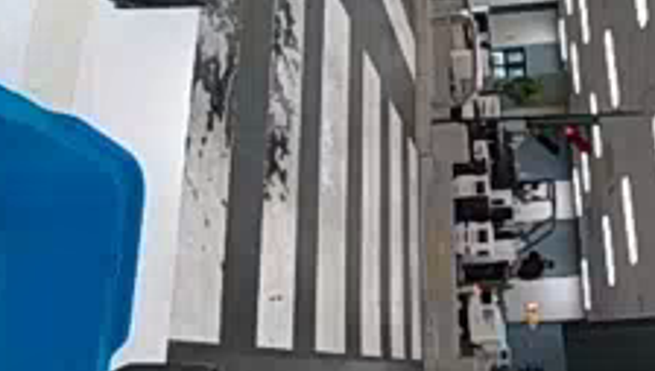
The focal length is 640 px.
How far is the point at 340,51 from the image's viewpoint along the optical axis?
4.17 metres

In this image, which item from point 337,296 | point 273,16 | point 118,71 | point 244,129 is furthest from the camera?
point 337,296

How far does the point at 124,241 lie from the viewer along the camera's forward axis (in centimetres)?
43.2

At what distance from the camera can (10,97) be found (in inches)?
14.07

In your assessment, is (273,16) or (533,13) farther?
(533,13)

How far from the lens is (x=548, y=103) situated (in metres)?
6.92

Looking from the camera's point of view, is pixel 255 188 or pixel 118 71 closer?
pixel 118 71

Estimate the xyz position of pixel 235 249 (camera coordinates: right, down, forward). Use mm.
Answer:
(-336, 245, 2528)

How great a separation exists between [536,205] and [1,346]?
23.180 feet

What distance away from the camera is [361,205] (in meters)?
4.40

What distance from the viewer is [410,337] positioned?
19.131ft

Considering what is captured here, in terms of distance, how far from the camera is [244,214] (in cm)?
262.5

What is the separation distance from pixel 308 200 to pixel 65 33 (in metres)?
2.88

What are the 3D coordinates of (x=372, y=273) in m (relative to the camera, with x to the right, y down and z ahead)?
(0.337, 0.629, 4.583)

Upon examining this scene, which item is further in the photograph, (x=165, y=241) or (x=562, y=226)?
(x=562, y=226)

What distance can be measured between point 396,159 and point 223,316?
3548 millimetres

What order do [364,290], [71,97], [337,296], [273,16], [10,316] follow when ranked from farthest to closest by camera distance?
[364,290]
[337,296]
[273,16]
[71,97]
[10,316]

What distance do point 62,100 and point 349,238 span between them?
3.61 m

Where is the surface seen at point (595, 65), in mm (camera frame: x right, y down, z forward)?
(2914, -1320, 6546)

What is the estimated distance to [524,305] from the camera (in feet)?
22.62

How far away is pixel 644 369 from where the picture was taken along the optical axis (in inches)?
56.45

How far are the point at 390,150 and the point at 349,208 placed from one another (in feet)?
4.86

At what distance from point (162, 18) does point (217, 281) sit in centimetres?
182.2
